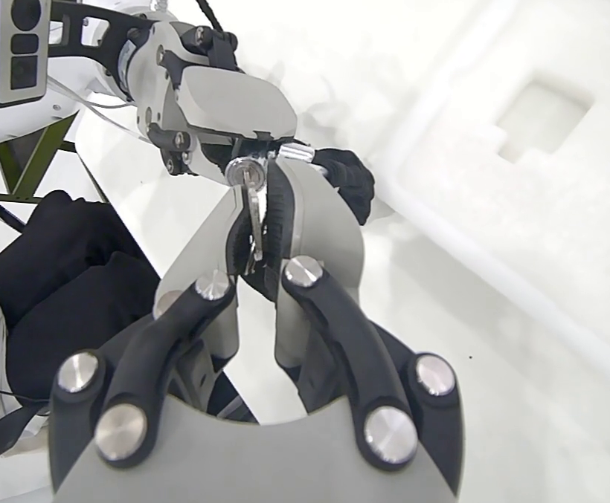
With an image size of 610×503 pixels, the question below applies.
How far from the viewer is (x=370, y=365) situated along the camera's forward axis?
71 mm

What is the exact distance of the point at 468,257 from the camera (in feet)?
0.816

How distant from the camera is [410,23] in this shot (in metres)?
0.283

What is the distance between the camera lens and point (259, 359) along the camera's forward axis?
39.0 centimetres

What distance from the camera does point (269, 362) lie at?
383 millimetres

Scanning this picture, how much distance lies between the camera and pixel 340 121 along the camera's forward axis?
32.2cm

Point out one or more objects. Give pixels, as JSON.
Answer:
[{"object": "keyhole", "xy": [244, 172]}]

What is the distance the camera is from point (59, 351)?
683 millimetres

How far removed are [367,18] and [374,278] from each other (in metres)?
0.238

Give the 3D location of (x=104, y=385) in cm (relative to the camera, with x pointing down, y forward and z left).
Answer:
(2.6, 6.8, 3.8)

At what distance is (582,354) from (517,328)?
0.051 meters

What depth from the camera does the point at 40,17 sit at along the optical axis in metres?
0.139

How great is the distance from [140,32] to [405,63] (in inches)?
8.47

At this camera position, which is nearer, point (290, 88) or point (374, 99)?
point (374, 99)

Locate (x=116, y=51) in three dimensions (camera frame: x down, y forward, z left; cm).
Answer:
(-13.7, 21.4, 13.2)

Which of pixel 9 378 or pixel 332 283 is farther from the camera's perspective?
pixel 9 378

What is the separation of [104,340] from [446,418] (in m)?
0.766
